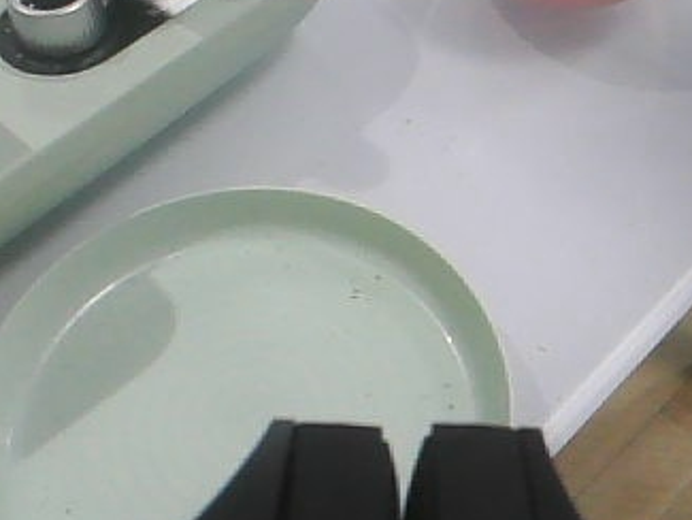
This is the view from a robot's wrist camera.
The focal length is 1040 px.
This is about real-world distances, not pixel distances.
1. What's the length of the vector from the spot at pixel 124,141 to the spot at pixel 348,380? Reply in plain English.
It's about 12.9 cm.
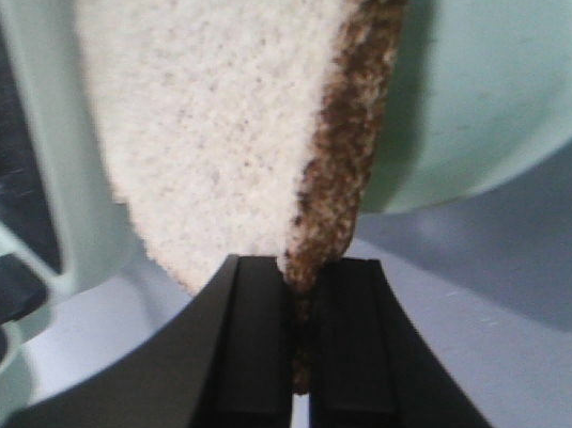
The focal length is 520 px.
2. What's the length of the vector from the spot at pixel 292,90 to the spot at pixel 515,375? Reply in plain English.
It's about 9.9 cm.
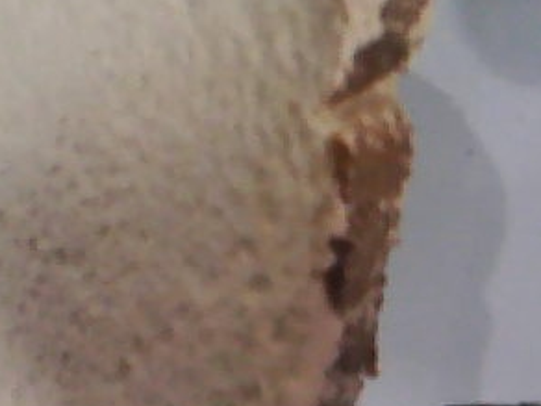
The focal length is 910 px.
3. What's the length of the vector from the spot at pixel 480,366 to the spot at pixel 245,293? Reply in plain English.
It's about 5.9 cm.
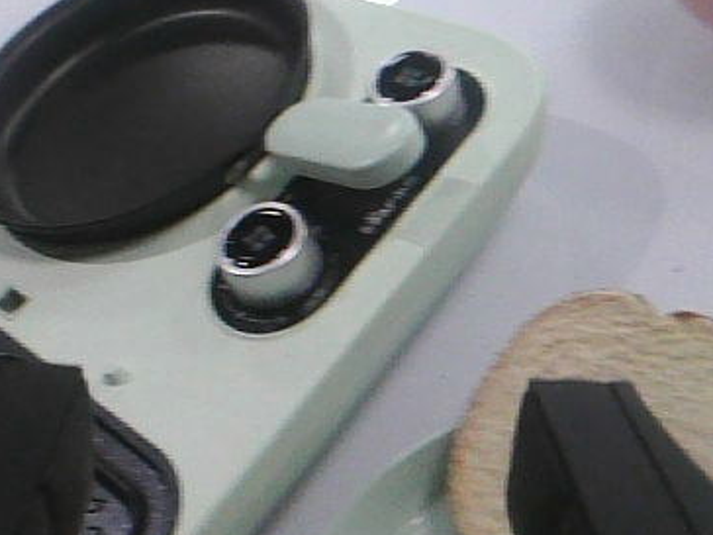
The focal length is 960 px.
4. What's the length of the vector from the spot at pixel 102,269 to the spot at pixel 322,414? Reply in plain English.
It's about 10.9 cm.
